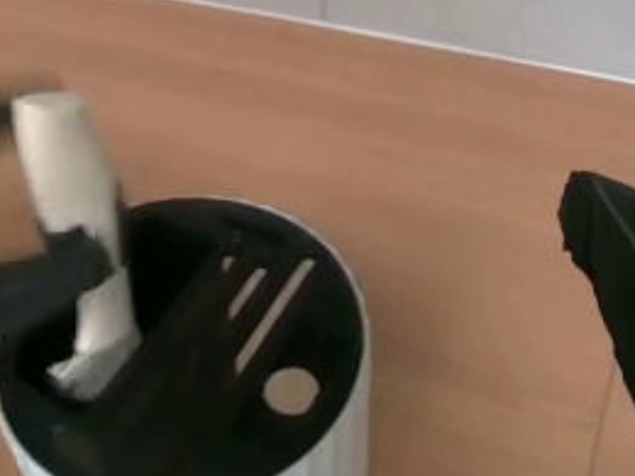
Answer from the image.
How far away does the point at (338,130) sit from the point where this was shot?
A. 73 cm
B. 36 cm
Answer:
A
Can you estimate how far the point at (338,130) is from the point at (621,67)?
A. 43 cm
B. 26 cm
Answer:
B
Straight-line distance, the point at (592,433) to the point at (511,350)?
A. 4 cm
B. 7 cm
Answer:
B
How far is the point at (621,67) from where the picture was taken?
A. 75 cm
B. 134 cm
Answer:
A
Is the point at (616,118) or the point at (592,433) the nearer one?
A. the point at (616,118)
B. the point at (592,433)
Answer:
B
